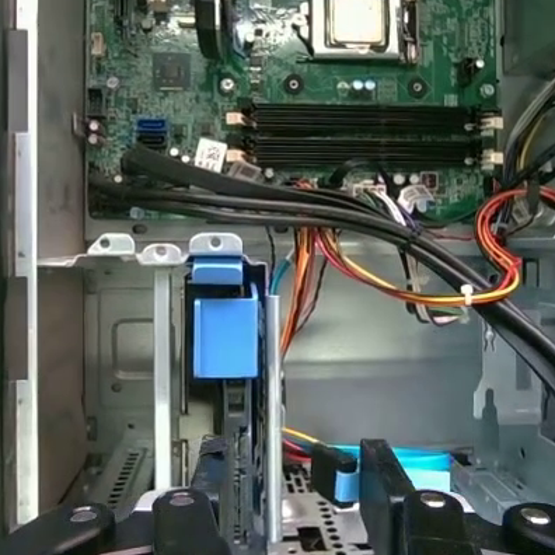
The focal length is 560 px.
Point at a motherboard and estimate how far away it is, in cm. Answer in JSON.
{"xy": [278, 38], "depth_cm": 32.8}
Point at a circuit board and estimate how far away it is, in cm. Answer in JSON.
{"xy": [149, 72], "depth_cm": 32.3}
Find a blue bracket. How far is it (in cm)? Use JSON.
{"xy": [227, 321], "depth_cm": 18.4}
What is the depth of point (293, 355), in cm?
34.3
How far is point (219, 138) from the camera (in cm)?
32.5
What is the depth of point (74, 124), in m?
0.298
